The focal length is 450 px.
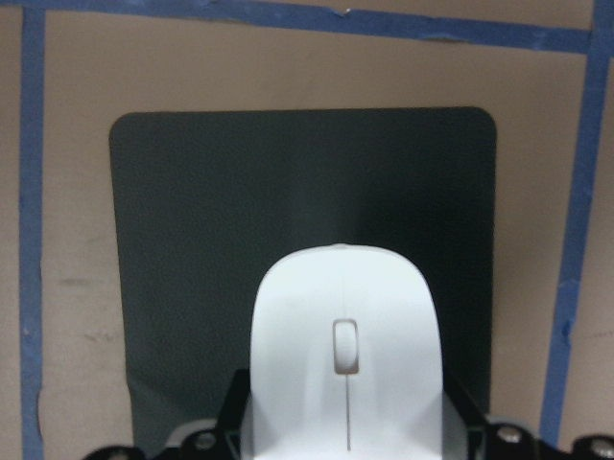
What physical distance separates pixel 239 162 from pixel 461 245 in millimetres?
102

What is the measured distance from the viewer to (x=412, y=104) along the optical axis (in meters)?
0.19

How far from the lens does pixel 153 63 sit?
18.4 centimetres

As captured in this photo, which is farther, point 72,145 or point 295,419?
point 72,145

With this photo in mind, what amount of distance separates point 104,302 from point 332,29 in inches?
5.99

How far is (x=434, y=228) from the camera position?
193 mm

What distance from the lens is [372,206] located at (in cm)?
19.1

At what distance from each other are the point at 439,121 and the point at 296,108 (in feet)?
0.20

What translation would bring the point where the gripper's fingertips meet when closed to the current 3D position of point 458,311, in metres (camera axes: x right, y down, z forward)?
(0.054, -0.021, 0.037)

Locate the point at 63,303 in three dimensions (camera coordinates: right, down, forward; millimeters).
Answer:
(-108, 32, 196)

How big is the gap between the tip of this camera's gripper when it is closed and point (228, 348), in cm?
6.1

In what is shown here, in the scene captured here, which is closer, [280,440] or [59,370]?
[280,440]

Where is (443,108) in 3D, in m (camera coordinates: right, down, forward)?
(0.057, -0.051, 0.187)

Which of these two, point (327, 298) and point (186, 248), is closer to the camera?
point (327, 298)

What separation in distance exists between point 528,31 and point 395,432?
0.543 feet

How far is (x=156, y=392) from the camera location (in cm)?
20.0

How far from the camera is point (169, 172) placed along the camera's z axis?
0.621ft

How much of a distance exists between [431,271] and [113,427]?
0.16 m

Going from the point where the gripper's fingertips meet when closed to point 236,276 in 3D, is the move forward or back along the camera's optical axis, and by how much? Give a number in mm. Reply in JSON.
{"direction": "forward", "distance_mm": 34}

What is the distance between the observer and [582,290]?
19.7cm

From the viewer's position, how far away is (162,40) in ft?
0.60

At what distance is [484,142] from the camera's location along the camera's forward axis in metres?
0.19

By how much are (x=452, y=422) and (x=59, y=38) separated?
0.20 meters

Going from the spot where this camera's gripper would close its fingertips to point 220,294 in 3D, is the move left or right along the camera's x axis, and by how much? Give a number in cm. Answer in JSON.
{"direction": "left", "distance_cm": 5.1}

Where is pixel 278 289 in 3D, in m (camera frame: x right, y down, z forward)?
(-0.009, 0.019, 0.138)
